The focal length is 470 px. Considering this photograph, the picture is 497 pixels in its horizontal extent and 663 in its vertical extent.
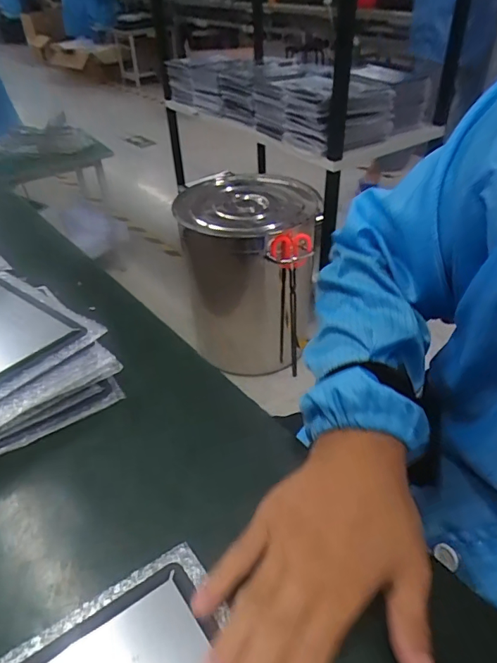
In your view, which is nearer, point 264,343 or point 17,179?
point 264,343

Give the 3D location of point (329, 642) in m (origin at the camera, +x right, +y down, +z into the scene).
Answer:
(0.044, 0.170, 0.259)

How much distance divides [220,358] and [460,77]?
122.7 centimetres

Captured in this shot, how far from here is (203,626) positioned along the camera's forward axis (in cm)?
28.1

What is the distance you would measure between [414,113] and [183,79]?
1032 mm

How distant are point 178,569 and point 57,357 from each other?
209 millimetres

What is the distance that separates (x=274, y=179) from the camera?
1500 mm

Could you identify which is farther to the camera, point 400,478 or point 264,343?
point 264,343

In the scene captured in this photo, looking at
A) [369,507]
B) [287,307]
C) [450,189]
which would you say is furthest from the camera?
[287,307]

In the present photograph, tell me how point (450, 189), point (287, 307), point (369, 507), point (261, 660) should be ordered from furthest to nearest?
1. point (287, 307)
2. point (450, 189)
3. point (369, 507)
4. point (261, 660)

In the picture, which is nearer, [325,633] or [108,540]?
[325,633]

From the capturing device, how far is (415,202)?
0.365 metres

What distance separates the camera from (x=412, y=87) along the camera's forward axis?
1554 mm

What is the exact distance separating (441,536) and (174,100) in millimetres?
2060

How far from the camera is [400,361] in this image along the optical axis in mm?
367

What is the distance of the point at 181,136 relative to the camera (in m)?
2.247

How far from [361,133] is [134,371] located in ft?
4.088

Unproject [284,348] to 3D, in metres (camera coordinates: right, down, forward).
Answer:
(0.116, 0.054, 1.545)

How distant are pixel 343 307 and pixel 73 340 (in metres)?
0.244

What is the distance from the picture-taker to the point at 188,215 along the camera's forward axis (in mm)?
1403

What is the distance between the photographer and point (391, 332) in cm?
36.5

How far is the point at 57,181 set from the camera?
6.552 feet

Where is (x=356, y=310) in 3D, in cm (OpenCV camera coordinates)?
(8.9, -1.7, 39.0)
